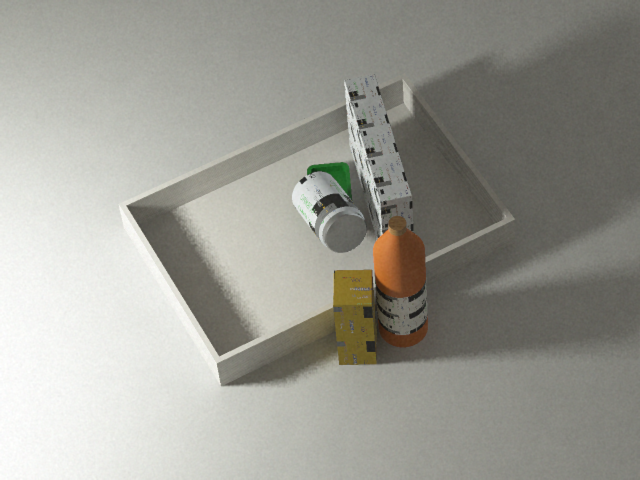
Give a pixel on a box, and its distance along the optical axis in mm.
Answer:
[355, 317], 3666 mm

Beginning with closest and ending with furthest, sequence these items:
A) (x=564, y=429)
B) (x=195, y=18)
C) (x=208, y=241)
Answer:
(x=564, y=429) < (x=208, y=241) < (x=195, y=18)

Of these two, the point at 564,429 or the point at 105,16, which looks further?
the point at 105,16

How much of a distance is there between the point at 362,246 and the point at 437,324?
0.715 ft

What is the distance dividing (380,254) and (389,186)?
0.619ft

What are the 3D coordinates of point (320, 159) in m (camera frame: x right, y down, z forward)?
(0.001, -0.151, 4.057)

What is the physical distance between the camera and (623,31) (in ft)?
13.776

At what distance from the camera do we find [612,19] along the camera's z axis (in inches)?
166.09

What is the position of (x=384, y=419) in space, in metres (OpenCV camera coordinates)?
(0.111, 0.309, 3.719)

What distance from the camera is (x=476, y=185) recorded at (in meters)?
3.941

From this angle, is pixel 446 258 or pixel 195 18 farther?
pixel 195 18

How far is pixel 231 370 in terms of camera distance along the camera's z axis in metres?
3.759

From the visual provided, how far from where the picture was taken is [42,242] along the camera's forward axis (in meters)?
3.988

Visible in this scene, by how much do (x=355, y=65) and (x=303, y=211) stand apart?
1.431ft

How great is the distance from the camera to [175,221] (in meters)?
3.994

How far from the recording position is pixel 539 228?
12.911 feet

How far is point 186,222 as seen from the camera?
399.1 cm

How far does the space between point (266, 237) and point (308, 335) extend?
248 mm

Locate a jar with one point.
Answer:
(329,212)
